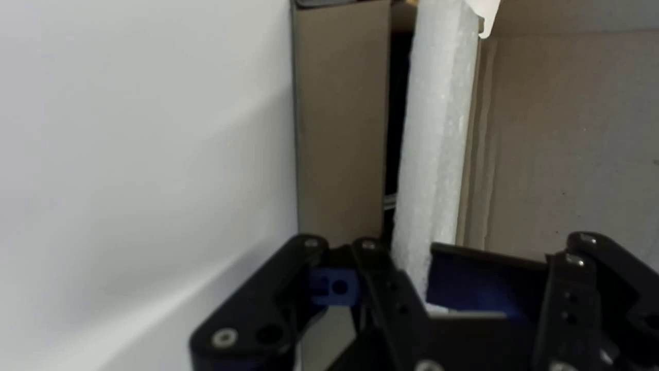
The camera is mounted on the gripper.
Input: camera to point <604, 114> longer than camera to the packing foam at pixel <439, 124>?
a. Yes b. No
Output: a.
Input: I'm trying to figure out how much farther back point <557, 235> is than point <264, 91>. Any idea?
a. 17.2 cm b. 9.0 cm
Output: b.
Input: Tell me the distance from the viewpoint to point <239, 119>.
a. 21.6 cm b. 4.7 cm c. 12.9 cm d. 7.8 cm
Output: c.
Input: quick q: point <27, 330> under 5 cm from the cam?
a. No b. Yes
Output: a.
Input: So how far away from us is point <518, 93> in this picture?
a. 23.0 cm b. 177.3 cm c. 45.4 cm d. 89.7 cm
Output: a.
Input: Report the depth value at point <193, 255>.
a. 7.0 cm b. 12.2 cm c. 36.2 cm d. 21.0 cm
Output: b.
